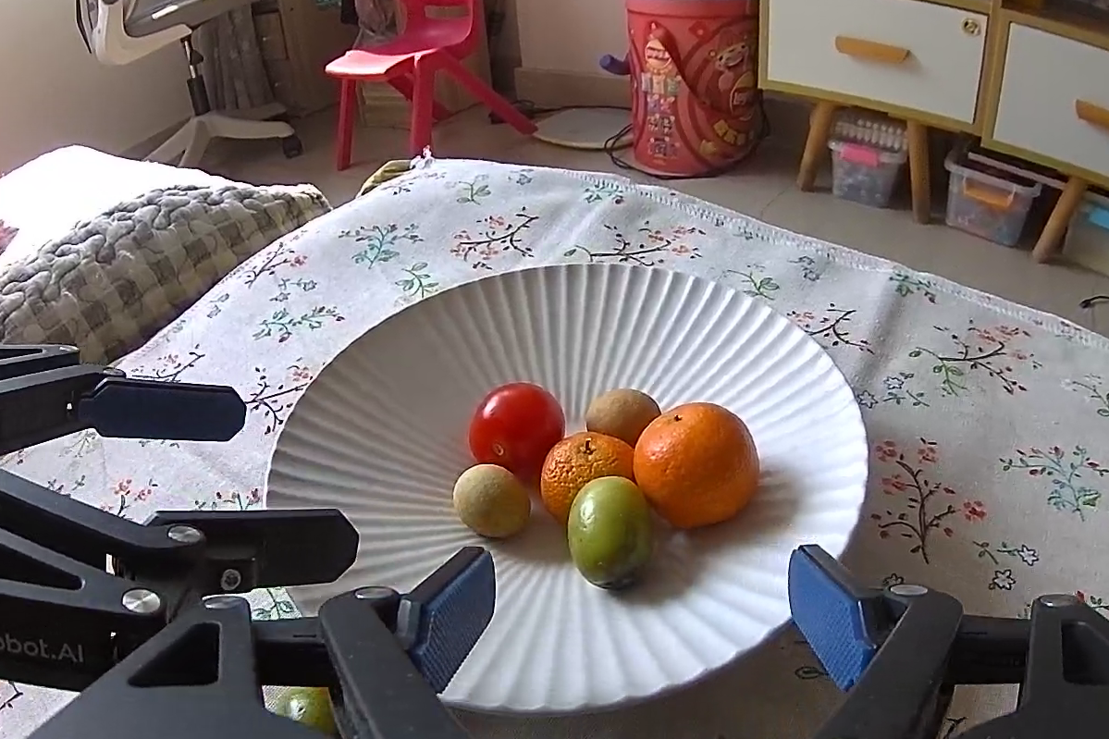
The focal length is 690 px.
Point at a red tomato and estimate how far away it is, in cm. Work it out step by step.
Location: (515, 424)
Edge pixels: (499, 465), (537, 386)
Apparent size = √((537 - 499)² + (465 - 386)²) = 88 px
Actual size ≈ 3.2 cm
Depth = focal length · actual size / apparent size = 690 · 3.2 / 88 = 25.1 cm
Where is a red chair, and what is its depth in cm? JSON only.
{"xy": [425, 19], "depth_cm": 131.5}
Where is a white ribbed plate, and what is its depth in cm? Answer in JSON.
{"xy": [740, 325], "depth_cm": 27.9}
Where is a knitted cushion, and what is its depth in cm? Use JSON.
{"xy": [120, 251], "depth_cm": 36.3}
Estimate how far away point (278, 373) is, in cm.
31.6
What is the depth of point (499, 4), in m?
1.53
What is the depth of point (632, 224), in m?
0.40
